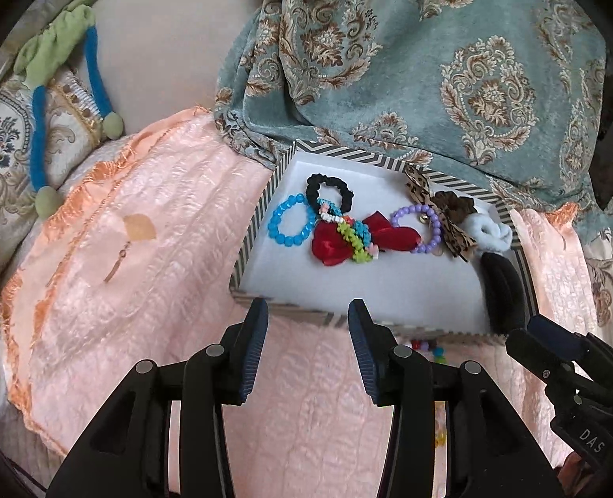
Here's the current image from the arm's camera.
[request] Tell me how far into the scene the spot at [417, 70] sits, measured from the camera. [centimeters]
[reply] 27.7 cm
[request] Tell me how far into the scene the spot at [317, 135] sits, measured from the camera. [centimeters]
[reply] 35.6 cm
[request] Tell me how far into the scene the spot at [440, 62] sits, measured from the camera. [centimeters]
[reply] 26.0 cm
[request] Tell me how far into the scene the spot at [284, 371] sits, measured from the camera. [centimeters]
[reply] 17.4 cm
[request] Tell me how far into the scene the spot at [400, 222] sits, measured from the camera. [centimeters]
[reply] 27.6 cm
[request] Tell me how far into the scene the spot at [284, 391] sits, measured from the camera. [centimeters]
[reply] 16.4 cm
